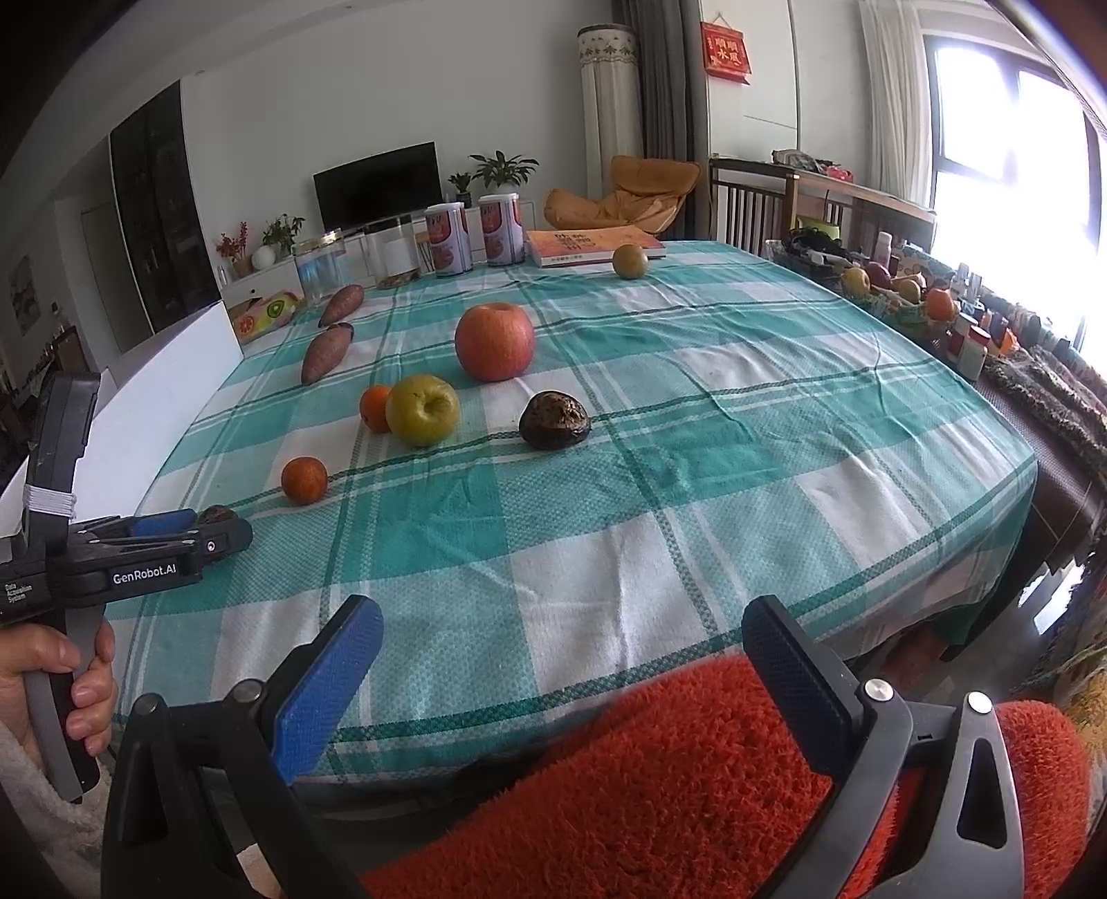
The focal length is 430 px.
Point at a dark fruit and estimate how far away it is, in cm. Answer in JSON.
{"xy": [555, 420], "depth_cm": 25.5}
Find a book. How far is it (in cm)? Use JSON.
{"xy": [551, 247], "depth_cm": 60.3}
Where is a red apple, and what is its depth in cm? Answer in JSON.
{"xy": [493, 338], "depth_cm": 31.1}
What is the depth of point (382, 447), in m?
0.285
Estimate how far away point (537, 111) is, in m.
2.142
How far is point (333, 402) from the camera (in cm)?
34.3
